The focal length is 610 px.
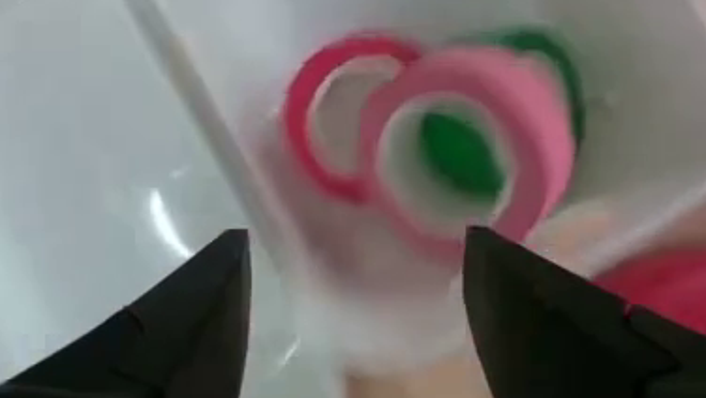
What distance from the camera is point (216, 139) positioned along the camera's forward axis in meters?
0.239

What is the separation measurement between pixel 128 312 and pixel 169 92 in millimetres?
180

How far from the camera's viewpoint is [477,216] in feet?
0.653

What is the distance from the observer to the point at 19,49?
23.3 cm

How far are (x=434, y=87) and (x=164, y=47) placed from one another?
0.116 m

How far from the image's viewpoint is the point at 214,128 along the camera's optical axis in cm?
23.8

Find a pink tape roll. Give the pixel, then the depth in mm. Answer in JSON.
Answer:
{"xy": [468, 153], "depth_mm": 197}

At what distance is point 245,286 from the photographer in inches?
3.76

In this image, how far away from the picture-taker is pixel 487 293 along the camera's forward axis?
0.322 feet

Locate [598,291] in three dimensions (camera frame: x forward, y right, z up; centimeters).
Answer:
(8.4, 3.2, -1.2)

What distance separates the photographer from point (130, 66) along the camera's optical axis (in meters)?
0.236

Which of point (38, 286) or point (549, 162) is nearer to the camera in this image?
point (549, 162)

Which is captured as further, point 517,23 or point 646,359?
point 517,23

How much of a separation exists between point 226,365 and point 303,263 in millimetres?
166

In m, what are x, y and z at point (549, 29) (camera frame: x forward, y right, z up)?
(0.252, 0.080, 0.070)

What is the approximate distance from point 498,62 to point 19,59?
0.608 feet

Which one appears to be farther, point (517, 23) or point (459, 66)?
point (517, 23)

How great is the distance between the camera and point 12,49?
23.3 cm
